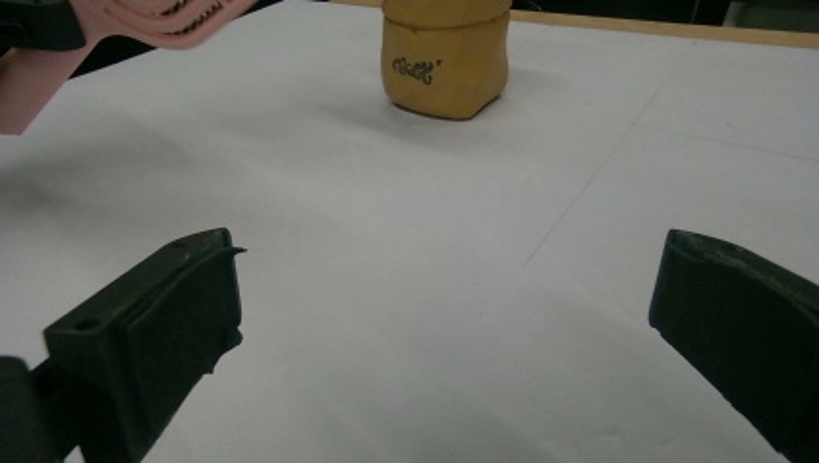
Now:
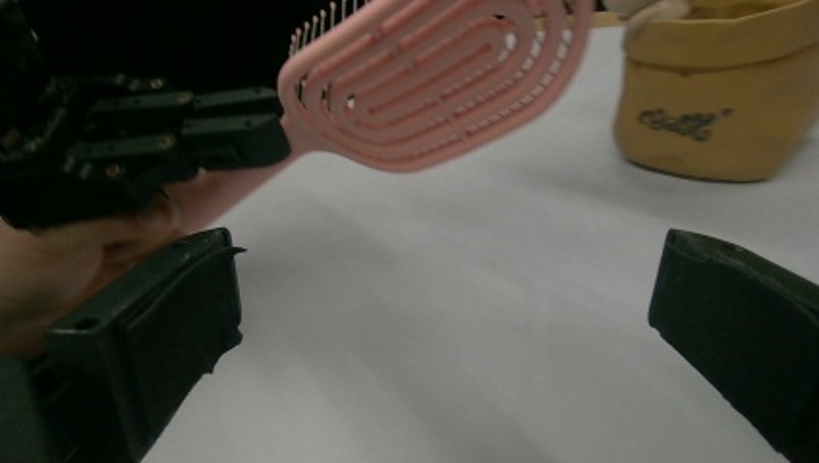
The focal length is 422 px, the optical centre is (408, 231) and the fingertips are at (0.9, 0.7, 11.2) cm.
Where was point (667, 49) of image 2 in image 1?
[402, 9]
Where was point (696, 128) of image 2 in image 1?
[423, 74]
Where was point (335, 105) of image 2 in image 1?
out of view
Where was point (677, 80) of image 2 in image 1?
[410, 35]
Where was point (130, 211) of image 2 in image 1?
out of view
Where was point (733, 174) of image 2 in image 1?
[450, 113]
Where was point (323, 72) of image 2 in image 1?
out of view
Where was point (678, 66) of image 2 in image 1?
[410, 24]
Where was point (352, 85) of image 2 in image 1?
out of view
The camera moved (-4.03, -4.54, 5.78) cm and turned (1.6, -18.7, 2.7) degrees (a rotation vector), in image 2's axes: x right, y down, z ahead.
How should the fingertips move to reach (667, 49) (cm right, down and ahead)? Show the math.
In image 1: (402, 9)
Lens distortion: small
With the camera's turn undone = (402, 9) rotated by (-1.6, 18.7, -2.7) degrees = (532, 11)
Parallax in x = 532 − 667 = -135 px
Pixels from centre = 532 − 408 = 124 px
Depth = (focal length × move right − pixels from centre × move ahead) / parallax = (422 × (-4.03) − 124 × 5.78) / (-135) = (-1700.66 − 716.72) / (-135) = -2417.38 / (-135) = 17.9 cm
Right of the camera = (x − centre x) × depth / focal length = (667 − 408) × 17.9 / 422 = 11.0 cm
Down from the camera = (y − centre y) × depth / focal length = (49 − 231) × 17.9 / 422 = -7.7 cm
Offset = (right, down, depth) − fingertips = (11.0, -7.7, 17.9) − (0.9, 0.7, 11.2) = (10.1, -8.4, 6.7) cm
Is that point where the fingertips would close? no
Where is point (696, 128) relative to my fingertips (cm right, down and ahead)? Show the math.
In image 1: (423, 74)
Lens distortion: small
With the camera's turn undone = (423, 74) rotated by (-1.6, 18.7, -2.7) degrees = (559, 74)
Parallax in x = 559 − 696 = -137 px
Pixels from centre = 559 − 408 = 151 px
Depth = (focal length × move right − pixels from centre × move ahead) / parallax = (422 × (-4.03) − 151 × 5.78) / (-137) = (-1700.66 − 872.78) / (-137) = -2573.44 / (-137) = 18.8 cm
Right of the camera ≈ 13.0 cm
Down from the camera ≈ -4.7 cm
Offset = (right, down, depth) − fingertips = (13.0, -4.7, 18.8) − (0.9, 0.7, 11.2) = (12.1, -5.4, 7.6) cm
Is that point where the fingertips would close? no
